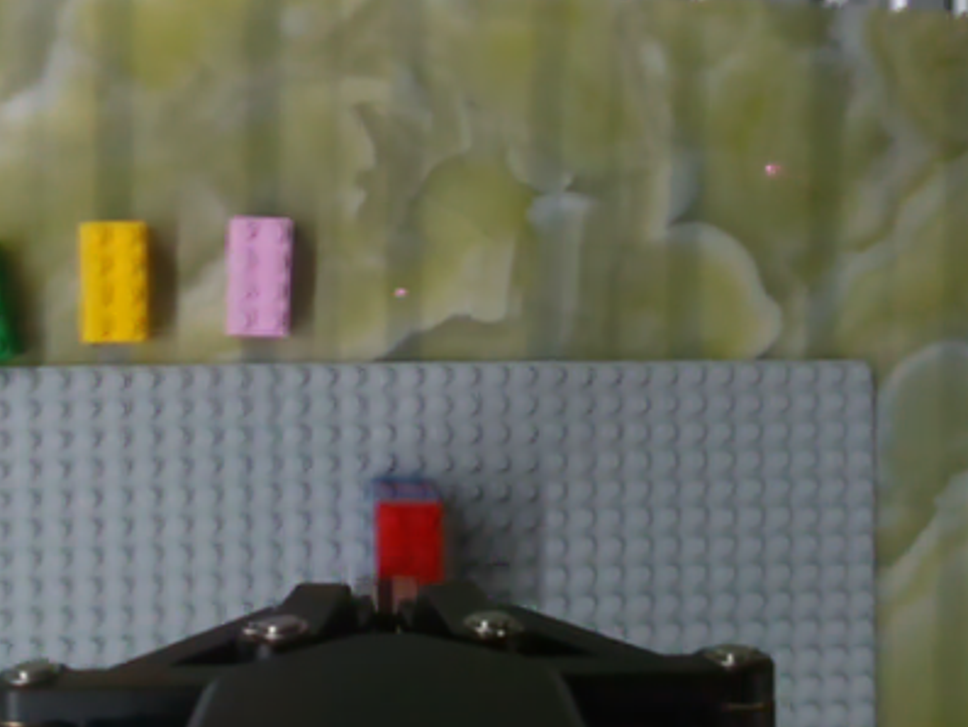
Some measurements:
> For a person standing where the camera is and facing the same way, which hand, right or left, is nearer to the yellow brick @ (115,257)?
left
> Taking max over x of the image's centre point and the yellow brick @ (115,257), which would be picked, the centre or the object?
the centre
> After a top-bottom mirror of this image, would the pink brick @ (257,232) sit in the left or right half?
left
